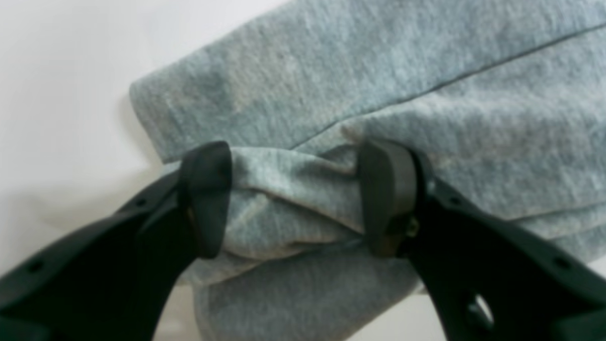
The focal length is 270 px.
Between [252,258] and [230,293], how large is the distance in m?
0.022

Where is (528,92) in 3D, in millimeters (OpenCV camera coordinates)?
(90, -31, 108)

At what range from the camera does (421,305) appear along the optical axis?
0.452 ft

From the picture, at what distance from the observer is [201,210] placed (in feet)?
0.290

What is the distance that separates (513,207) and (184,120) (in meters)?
0.140

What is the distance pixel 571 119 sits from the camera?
0.329 ft

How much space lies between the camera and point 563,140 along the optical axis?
10.1 cm

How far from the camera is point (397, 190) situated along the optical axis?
0.256 ft

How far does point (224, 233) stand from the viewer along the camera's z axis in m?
0.106

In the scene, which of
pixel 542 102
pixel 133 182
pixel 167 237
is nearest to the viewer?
pixel 167 237

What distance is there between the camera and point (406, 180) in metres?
0.079

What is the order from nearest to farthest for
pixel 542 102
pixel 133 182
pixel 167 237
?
pixel 167 237, pixel 542 102, pixel 133 182

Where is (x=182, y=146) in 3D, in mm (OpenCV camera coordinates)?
(-58, -12, 133)

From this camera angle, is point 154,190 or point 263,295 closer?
point 154,190

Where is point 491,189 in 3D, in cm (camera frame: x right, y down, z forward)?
(6.9, 0.7, 9.9)

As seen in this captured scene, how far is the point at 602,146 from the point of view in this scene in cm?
10.0

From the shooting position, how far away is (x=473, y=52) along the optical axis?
11.2 cm

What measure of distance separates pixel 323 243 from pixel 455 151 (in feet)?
0.202

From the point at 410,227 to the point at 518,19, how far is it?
96mm

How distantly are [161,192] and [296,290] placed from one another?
68mm

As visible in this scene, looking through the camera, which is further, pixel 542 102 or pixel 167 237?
pixel 542 102

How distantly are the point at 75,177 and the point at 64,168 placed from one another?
0.010 metres
